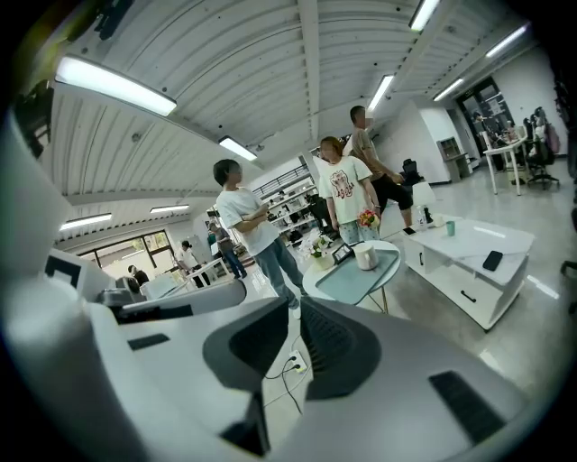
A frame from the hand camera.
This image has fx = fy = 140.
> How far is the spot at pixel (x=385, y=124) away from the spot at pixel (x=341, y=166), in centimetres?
I get 498.8 cm.
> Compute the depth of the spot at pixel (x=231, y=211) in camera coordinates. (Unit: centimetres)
I'd estimate 102.4 cm.
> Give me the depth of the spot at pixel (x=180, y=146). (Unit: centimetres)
The depth is 174.2 cm.
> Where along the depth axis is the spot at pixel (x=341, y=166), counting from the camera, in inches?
The depth is 45.4 in.
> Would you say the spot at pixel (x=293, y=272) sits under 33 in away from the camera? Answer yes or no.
No
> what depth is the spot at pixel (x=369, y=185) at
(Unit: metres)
About 1.129 m from the camera.
